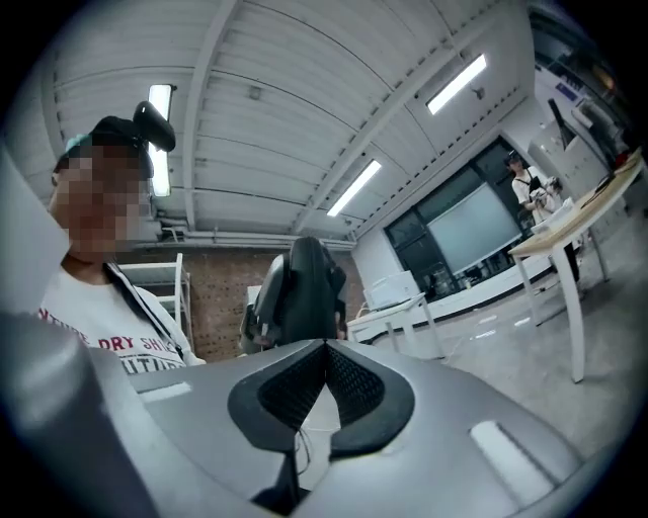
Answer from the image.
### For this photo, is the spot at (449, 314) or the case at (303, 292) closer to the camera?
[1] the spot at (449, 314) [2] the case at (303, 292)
2

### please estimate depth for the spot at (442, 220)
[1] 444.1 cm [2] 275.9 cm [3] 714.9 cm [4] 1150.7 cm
2

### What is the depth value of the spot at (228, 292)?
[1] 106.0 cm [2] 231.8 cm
2

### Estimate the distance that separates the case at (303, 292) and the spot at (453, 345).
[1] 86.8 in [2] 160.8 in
1

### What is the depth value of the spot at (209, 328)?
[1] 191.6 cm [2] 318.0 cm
1

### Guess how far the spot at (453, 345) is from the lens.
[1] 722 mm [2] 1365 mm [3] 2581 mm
2

